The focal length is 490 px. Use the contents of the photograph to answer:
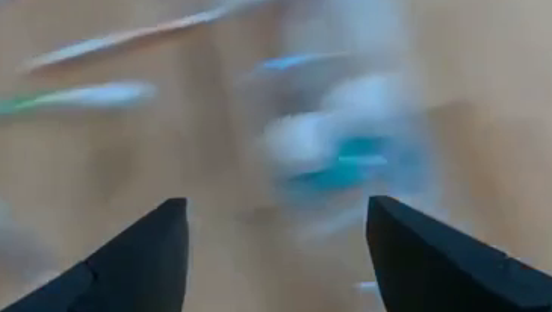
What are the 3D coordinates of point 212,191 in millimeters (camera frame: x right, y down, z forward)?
(-40, 22, 308)

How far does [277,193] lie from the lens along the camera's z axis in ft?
1.00

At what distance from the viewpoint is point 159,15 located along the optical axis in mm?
353

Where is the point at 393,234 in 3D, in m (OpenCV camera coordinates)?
(0.022, 0.014, 0.094)

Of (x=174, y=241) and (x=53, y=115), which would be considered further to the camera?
(x=53, y=115)

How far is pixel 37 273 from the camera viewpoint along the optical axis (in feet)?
0.98

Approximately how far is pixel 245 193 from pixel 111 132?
0.10 m

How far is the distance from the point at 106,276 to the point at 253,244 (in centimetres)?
23.1

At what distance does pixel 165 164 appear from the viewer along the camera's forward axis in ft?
1.04

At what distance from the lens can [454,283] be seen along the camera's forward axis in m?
0.07

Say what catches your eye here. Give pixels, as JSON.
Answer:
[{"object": "transparent container", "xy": [342, 146]}]

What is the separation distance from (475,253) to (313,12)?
29.0cm

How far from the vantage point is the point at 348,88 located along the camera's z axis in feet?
1.07

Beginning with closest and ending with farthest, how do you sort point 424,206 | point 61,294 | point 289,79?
point 61,294
point 424,206
point 289,79

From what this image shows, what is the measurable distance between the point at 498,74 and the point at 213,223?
8.02 inches

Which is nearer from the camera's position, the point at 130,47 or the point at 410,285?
the point at 410,285

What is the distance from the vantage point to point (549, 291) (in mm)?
68

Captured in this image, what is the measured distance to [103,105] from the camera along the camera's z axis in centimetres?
32.5
